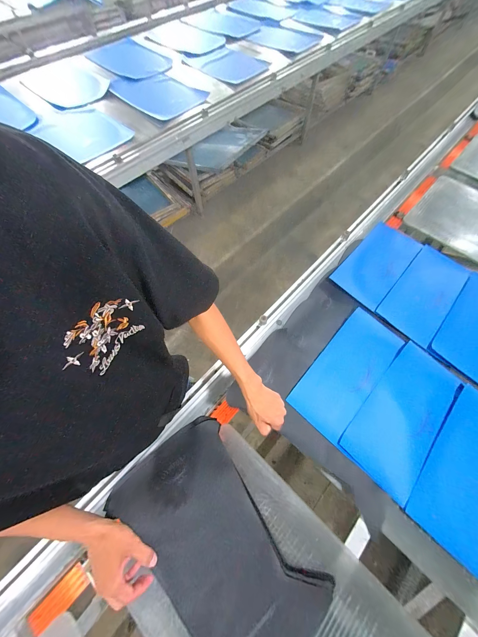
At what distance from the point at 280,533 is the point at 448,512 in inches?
16.26

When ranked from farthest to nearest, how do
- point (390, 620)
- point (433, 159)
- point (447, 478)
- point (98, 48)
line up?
point (98, 48), point (433, 159), point (447, 478), point (390, 620)

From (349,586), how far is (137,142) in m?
1.813

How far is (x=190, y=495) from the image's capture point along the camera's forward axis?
0.548 meters

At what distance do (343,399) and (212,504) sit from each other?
1.448 ft

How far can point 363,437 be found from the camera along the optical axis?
59.1cm

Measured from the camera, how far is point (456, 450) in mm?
591

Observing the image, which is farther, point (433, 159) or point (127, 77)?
point (127, 77)

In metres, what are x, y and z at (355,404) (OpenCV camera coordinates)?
(0.336, 0.249, 0.633)

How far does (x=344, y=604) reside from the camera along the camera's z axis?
1.519 feet

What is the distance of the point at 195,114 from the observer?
4.073 feet

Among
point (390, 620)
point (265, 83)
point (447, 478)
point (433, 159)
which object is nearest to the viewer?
point (390, 620)

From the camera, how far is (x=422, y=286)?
825 mm

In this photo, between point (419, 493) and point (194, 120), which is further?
point (194, 120)

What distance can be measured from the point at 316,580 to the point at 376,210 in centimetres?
120.9

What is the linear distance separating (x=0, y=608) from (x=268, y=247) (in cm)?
213.9

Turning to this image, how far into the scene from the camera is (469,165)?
1123 mm

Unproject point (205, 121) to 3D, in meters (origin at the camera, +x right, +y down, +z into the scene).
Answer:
(-0.193, -1.126, 1.259)

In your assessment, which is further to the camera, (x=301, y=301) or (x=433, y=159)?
(x=433, y=159)

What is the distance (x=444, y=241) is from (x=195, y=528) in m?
1.282

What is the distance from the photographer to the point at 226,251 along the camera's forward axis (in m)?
1.950

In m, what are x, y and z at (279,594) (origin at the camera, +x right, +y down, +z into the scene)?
(0.086, 0.584, 0.462)

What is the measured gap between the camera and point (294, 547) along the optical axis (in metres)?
0.498
